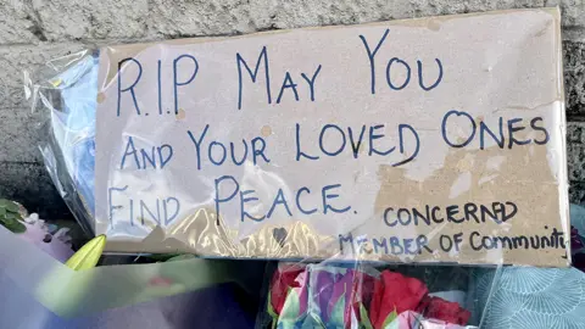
| the red rose at pixel column 444, row 311 z-depth (cm) | 82.3 |
| nearer item, the spot at pixel column 483, row 188 vs the spot at pixel column 141, row 12 | spot at pixel column 483, row 188 |
| viewer distance to the clear plastic wrapping at pixel column 319, row 140 (cm) | 88.8 |
| the red rose at pixel column 444, row 311–the spot at pixel column 405, row 206 distance (cm) | 10.2 |
| the spot at pixel column 467, row 157 z distance from camera (cm) | 84.7 |
| sensor-to-spot at pixel column 405, row 206 distance (cm) | 86.1 |
| the spot at pixel column 483, row 188 → the clear plastic wrapping at pixel column 319, row 140 length (cm) | 15.8 |
